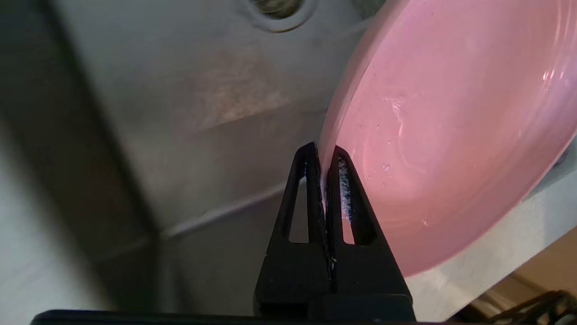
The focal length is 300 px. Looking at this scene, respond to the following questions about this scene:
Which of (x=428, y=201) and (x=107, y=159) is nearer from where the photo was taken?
(x=428, y=201)

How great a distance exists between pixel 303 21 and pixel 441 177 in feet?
0.929

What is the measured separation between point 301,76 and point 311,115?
57 mm

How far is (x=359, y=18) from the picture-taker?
1.405 ft

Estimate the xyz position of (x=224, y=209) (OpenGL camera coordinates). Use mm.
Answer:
(-88, -64, -409)

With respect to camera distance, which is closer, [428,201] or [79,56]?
[428,201]

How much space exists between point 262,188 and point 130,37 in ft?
0.786

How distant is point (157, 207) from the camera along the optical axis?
1.218ft

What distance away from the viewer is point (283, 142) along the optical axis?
42.5 cm

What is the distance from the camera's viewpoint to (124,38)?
308 mm

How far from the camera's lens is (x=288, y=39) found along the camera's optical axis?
1.281 feet

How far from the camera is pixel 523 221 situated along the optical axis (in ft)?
1.275

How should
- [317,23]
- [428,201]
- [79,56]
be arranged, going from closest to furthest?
[428,201] < [79,56] < [317,23]

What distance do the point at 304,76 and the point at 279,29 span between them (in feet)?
0.229

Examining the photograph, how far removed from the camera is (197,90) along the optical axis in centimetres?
35.6

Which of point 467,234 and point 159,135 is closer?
point 467,234

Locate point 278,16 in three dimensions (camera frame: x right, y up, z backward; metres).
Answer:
(-0.013, 0.185, -0.377)

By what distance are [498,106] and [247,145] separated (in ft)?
0.928

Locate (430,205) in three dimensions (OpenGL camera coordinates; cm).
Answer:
(10.3, -3.1, -21.5)

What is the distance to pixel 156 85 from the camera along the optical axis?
0.334m

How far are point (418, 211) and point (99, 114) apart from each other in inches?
12.60

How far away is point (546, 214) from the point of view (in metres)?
0.404

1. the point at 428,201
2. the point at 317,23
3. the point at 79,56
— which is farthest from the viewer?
the point at 317,23
